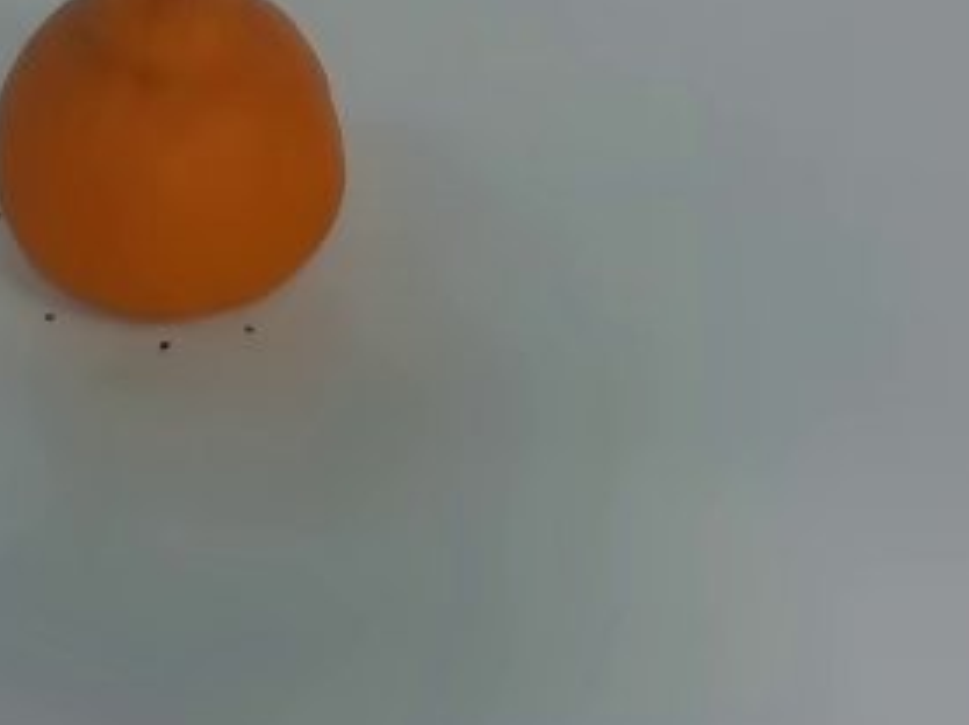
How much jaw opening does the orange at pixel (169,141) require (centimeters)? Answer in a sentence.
From the image, the width of the orange at pixel (169,141) is estimated at 7.8 centimeters.

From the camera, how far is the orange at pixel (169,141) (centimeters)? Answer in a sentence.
The distance between the lens and the orange at pixel (169,141) is 44.2 centimeters.

